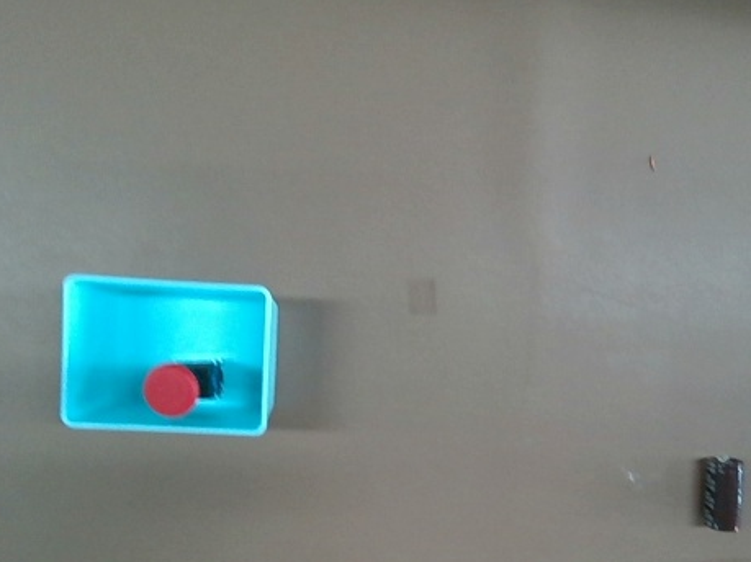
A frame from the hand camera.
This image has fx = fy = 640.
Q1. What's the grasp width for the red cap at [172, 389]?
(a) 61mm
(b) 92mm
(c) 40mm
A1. c

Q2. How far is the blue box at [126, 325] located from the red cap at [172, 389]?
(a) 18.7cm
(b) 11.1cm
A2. b

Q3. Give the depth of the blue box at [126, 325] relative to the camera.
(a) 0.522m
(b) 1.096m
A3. a

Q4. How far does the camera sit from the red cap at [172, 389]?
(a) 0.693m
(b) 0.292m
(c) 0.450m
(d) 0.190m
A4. c

